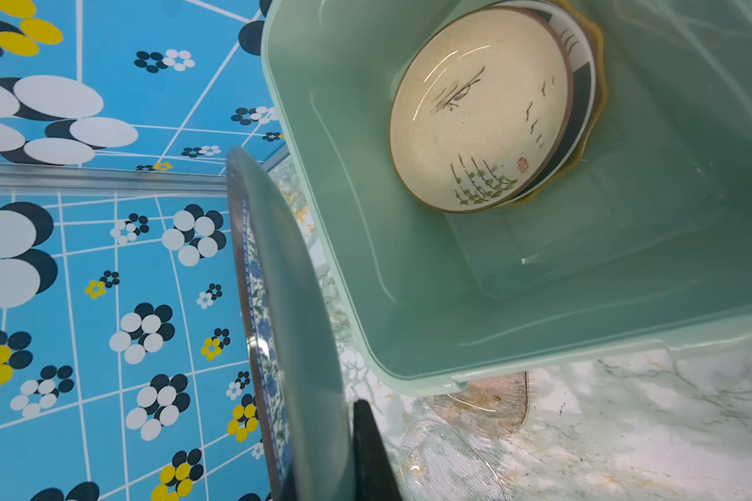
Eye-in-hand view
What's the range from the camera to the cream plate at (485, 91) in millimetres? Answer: 314 mm
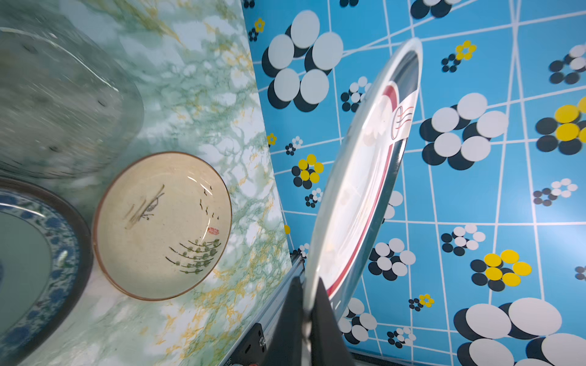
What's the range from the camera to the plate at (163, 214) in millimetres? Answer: 283 mm
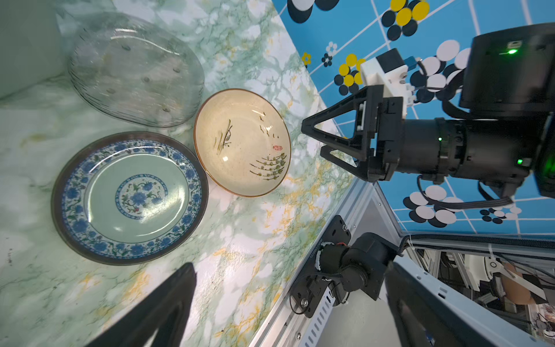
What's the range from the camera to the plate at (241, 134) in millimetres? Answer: 356 mm
